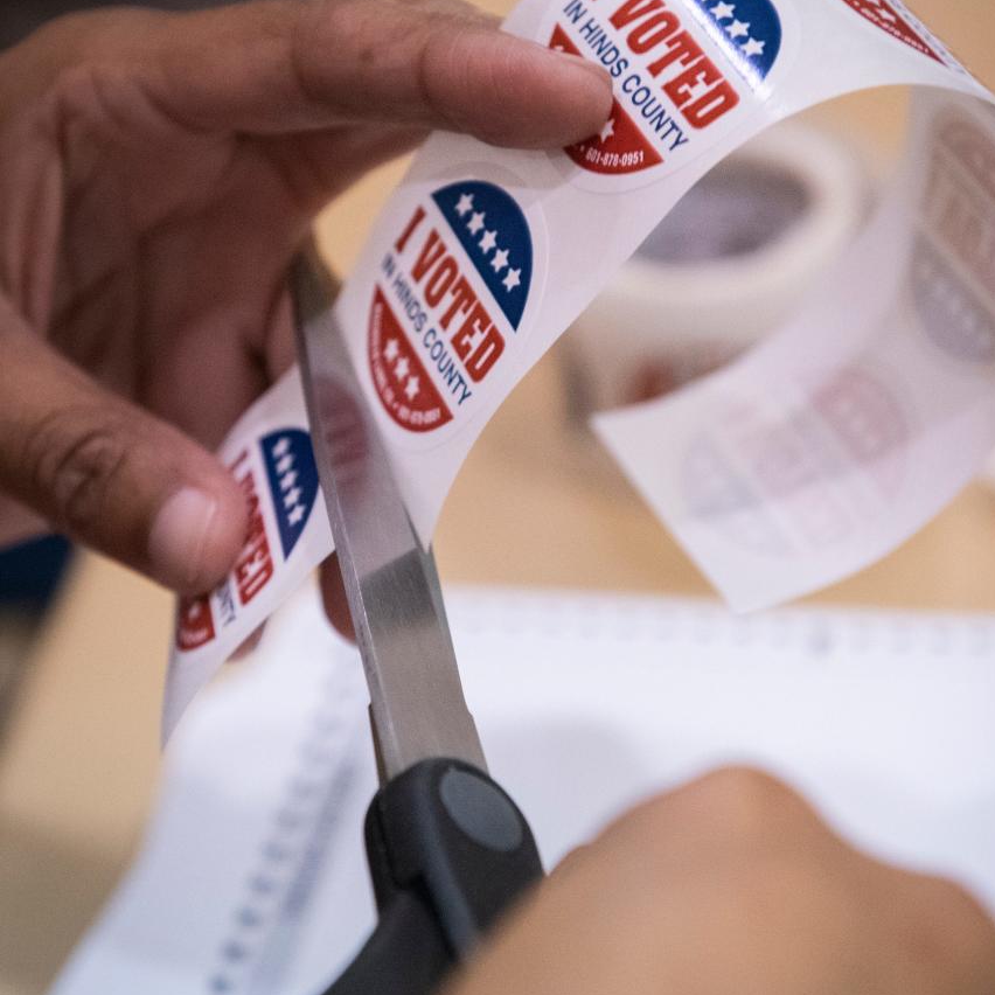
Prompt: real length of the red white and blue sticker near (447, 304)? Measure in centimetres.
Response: Around 4.9 centimetres.

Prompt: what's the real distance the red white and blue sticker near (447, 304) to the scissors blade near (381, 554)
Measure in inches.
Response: Around 2.0 inches.

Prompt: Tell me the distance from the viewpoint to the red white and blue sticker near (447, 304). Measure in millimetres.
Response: Around 415 millimetres.

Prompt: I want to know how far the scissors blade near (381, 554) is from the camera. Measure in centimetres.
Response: Around 40.3 centimetres.

